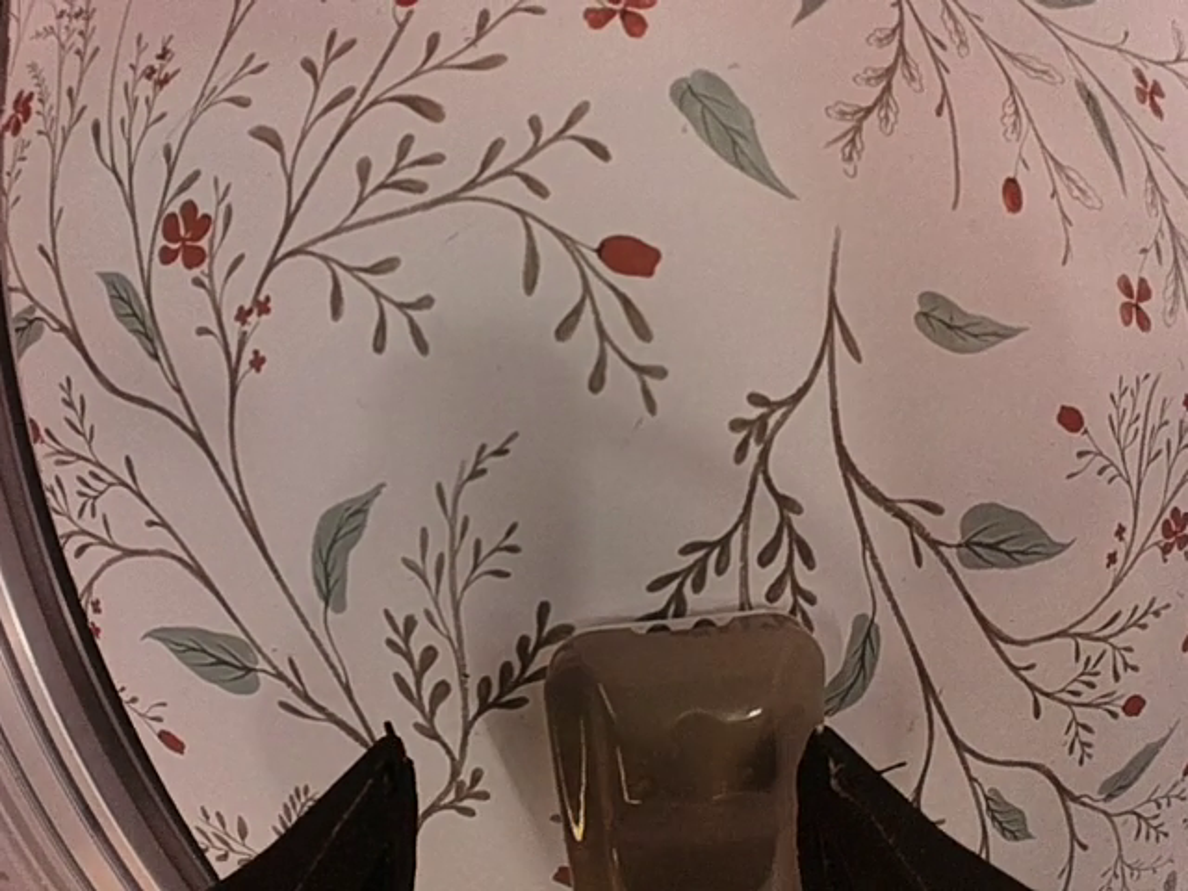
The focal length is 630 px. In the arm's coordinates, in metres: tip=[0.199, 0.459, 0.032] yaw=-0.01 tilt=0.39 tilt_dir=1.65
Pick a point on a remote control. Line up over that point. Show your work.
Remote control: pixel (685, 745)
Going straight down, the gripper lands at: (605, 765)
Gap right in the image: about 0.012 m
Gap up in the image: about 0.003 m
Image right, in the arm's axes = (cos(yaw), sin(yaw)) = (cos(-0.01), sin(-0.01)) = (1.000, -0.010)
Image up, in the arm's axes = (-sin(yaw), cos(yaw)) = (0.010, 1.000)
Move = gap right * image right + gap up * image up = 0.012 * (1.000, -0.010) + 0.003 * (0.010, 1.000) = (0.012, 0.003) m
Goal = tip + move = (0.199, 0.459) + (0.012, 0.003) = (0.211, 0.462) m
Length of the move = sqrt(0.012^2 + 0.003^2) = 0.012 m
Lined up already (within 0.02 m)? 0.012 < 0.02, so yes
